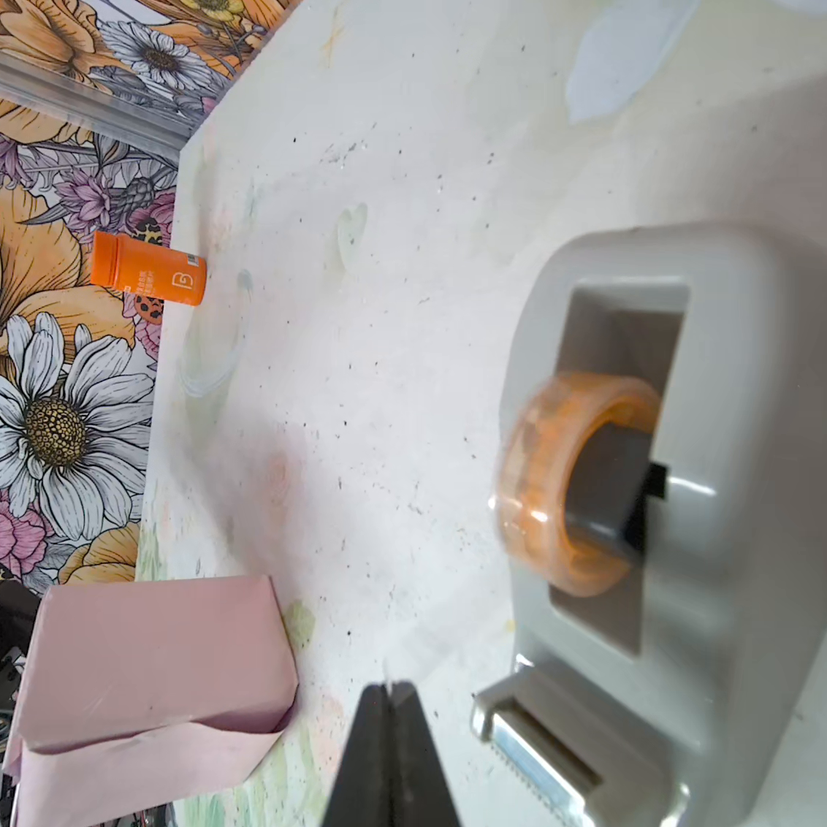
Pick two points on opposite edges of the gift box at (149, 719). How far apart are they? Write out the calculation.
Real size ≈ 12.7 cm
Endpoints: (140, 582), (156, 805)
Apparent size = √((156 - 140)² + (805 - 582)²) = 224 px
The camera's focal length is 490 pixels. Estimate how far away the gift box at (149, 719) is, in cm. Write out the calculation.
Distance = focal length × real size / apparent size = 490 × 12.7 / 224 = 27.8 cm
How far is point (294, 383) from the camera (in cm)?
33.2
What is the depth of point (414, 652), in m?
0.208
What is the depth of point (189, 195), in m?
0.661
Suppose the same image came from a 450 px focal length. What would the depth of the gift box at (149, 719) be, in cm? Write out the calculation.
Distance = focal length × real size / apparent size = 450 × 12.7 / 224 = 25.5 cm
